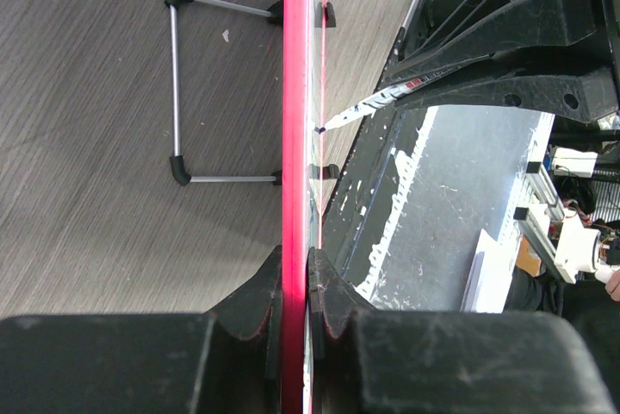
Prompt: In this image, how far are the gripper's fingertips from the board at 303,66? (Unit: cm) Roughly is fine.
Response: roughly 8 cm

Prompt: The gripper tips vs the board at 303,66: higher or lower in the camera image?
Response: Lower.

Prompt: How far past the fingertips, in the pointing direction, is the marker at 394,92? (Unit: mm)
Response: Approx. 126 mm.

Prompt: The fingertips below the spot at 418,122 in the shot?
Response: Yep.

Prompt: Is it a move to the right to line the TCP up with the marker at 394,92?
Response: Yep

